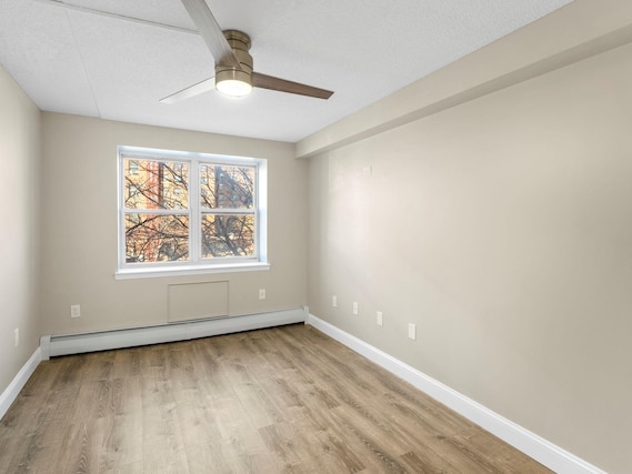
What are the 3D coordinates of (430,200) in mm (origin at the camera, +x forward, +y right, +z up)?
(2647, 886, 284)

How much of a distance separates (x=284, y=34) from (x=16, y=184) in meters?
2.32

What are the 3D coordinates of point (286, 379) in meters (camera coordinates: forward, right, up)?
(2.88, -0.26, -1.21)

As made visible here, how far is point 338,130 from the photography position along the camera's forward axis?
3428 millimetres

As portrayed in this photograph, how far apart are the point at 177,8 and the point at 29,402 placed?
2802mm

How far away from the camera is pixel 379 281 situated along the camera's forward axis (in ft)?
10.5

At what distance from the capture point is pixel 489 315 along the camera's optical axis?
2231mm

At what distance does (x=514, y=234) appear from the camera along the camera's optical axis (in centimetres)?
208

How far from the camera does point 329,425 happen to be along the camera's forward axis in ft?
7.25

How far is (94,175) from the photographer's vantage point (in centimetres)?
338

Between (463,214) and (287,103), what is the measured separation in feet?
5.64

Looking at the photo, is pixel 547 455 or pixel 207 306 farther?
pixel 207 306

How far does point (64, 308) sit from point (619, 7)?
449 centimetres

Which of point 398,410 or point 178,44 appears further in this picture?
point 398,410

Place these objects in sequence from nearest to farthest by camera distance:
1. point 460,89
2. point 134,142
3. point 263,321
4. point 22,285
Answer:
point 460,89, point 22,285, point 134,142, point 263,321

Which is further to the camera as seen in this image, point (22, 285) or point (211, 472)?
point (22, 285)

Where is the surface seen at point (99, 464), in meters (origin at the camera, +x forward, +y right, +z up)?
(1.82, -1.17, -1.23)

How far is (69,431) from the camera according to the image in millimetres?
2103

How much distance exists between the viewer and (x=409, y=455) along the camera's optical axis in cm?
194

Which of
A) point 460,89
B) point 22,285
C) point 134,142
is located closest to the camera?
point 460,89

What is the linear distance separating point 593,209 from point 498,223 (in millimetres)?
515

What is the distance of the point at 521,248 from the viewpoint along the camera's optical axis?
2.05 metres

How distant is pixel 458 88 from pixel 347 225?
70.7 inches
